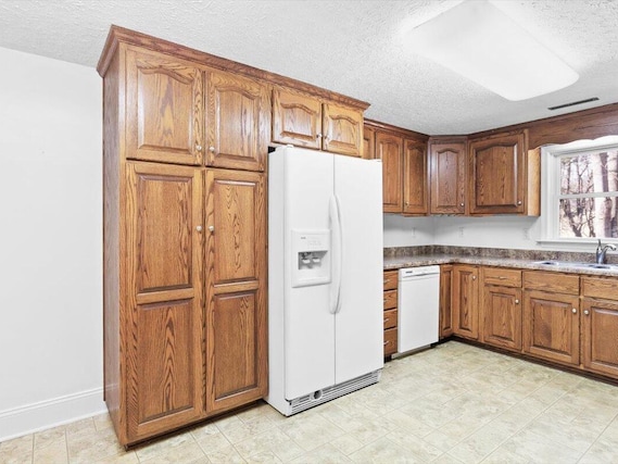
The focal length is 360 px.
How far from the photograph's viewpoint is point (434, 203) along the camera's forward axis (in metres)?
4.29

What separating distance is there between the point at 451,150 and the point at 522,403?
2760 millimetres

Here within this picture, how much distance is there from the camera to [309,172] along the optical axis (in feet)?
8.19

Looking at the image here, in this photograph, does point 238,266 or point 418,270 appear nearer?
point 238,266

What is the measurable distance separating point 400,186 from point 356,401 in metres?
2.30

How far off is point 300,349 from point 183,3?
2094 mm

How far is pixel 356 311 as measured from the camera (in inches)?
109

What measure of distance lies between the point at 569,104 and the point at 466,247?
190 centimetres

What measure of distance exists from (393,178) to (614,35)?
2.13m

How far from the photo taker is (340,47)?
2200 millimetres

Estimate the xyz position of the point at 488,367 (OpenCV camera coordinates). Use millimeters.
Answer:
(1627, 1232, 3304)

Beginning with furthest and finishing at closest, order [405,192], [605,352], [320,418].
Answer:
[405,192] > [605,352] > [320,418]

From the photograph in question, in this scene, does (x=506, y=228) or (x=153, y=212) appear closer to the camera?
(x=153, y=212)

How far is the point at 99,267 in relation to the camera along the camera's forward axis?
2498mm

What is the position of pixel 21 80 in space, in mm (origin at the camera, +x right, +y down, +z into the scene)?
(-1788, -938, 2248)

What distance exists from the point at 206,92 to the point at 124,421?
1.99 meters

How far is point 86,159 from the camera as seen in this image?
8.05ft

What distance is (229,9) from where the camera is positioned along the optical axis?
1.80 meters

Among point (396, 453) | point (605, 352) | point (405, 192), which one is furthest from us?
point (405, 192)

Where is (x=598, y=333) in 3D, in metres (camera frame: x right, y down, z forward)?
(2.38, 0.83, 3.00)

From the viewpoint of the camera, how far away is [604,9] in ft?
5.95

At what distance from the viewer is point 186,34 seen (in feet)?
6.67

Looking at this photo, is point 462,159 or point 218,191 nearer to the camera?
point 218,191
